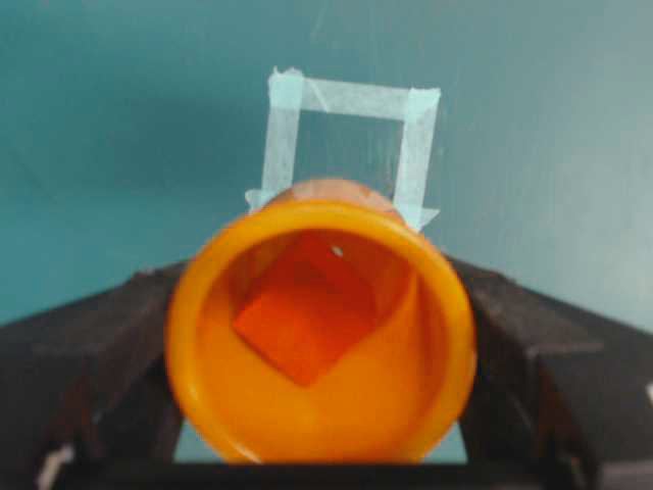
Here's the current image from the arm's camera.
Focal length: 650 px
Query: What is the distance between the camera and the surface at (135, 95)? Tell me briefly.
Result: It's roughly 22.8 cm from the lens.
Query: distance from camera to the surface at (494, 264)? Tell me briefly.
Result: Looks like 24.3 cm.
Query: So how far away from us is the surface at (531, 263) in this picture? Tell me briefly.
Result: Looks like 24.3 cm.
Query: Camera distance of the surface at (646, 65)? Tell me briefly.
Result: Somewhere near 22.3 cm.
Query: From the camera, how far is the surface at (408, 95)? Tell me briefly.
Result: The depth is 22.6 cm.
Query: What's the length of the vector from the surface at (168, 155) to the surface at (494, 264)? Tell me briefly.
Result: They're about 12.7 cm apart.
